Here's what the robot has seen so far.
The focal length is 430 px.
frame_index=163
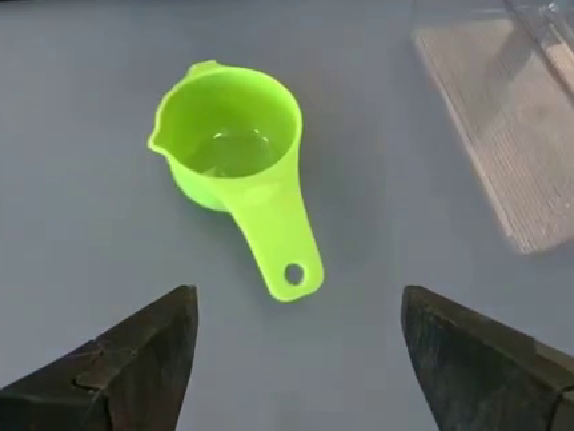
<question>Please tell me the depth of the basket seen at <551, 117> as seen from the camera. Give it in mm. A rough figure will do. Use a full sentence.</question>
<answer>The camera's distance to the basket seen at <551, 117> comes out to 290 mm.</answer>
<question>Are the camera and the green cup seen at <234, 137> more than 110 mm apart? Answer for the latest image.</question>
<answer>Yep</answer>
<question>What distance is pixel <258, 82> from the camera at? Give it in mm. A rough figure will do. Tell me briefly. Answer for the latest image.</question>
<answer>Pixel <258, 82> is at a depth of 226 mm.</answer>
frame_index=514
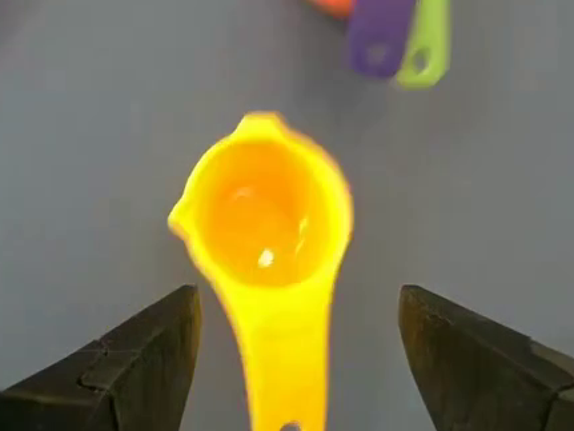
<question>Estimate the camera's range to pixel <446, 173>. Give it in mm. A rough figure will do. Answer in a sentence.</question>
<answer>By my estimate, pixel <446, 173> is 263 mm from the camera.</answer>
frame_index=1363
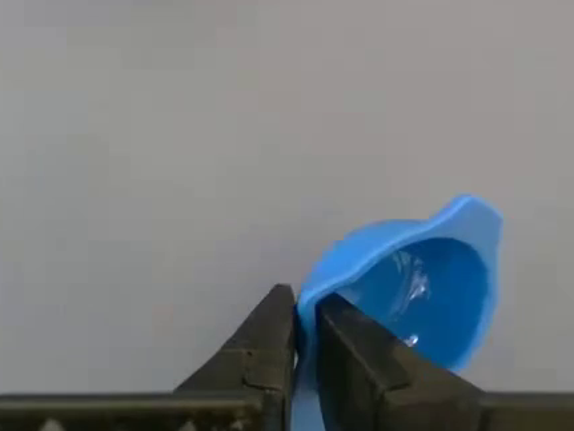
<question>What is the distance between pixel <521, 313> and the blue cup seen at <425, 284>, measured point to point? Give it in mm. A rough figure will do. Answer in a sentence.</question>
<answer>The distance separating pixel <521, 313> and the blue cup seen at <425, 284> is roughly 104 mm.</answer>
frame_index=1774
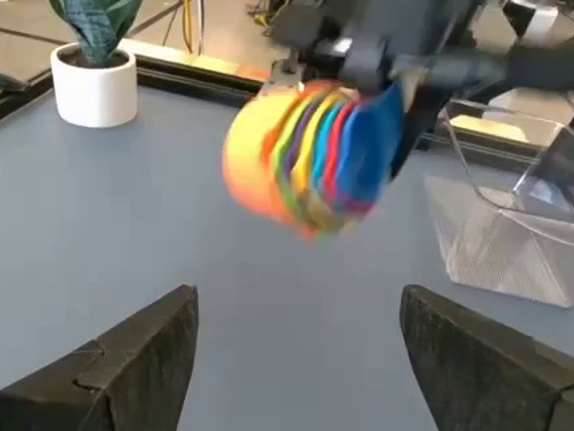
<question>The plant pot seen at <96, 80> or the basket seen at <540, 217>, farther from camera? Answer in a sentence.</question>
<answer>Measured from the camera, the farther of the plant pot seen at <96, 80> and the basket seen at <540, 217> is the plant pot.</answer>
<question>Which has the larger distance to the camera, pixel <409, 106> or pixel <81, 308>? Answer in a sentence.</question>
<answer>From the camera's viewpoint, the farther of pixel <409, 106> and pixel <81, 308> is pixel <81, 308>.</answer>
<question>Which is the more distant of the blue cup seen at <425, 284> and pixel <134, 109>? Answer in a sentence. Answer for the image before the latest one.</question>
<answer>Of the blue cup seen at <425, 284> and pixel <134, 109>, the one with the larger depth is pixel <134, 109>.</answer>
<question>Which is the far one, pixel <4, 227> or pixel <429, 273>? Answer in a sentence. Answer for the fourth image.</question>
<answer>Looking at pixel <4, 227> and pixel <429, 273>, the one further back is pixel <429, 273>.</answer>
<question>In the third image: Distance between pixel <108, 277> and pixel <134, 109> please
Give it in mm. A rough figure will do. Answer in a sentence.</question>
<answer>The actual distance between pixel <108, 277> and pixel <134, 109> is close to 58 mm.</answer>
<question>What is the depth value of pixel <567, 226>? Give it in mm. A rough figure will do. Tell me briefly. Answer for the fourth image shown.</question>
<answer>Looking through the camera, pixel <567, 226> is about 344 mm away.</answer>
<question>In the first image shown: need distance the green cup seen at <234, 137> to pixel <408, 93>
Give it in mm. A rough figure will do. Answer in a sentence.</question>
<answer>Measured point to point, the green cup seen at <234, 137> and pixel <408, 93> are 122 mm apart.</answer>
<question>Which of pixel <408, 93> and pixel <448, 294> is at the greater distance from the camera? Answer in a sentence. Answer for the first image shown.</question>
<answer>Checking pixel <408, 93> against pixel <448, 294>, the farther from the camera turns out to be pixel <408, 93>.</answer>
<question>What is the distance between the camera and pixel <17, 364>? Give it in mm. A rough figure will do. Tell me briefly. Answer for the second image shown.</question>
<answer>Along the camera's viewing axis, pixel <17, 364> is 176 mm out.</answer>
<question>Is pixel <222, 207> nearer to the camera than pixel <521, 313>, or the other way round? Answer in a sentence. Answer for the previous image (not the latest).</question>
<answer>Between pixel <222, 207> and pixel <521, 313>, the nearer to the camera turns out to be pixel <222, 207>.</answer>
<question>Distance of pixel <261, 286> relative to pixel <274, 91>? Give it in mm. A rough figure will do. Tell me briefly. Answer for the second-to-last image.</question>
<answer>distance from pixel <274, 91> to pixel <261, 286> is roughly 72 mm</answer>
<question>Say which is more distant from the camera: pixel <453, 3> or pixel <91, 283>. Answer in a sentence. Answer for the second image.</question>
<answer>Given pixel <453, 3> and pixel <91, 283>, the farther one from the lens is pixel <453, 3>.</answer>
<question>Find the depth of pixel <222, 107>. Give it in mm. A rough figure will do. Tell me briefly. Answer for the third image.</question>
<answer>Pixel <222, 107> has a depth from the camera of 154 mm.</answer>
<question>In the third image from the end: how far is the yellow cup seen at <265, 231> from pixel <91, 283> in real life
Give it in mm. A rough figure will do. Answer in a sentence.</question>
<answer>distance from pixel <91, 283> to the yellow cup seen at <265, 231> is roughly 86 mm</answer>
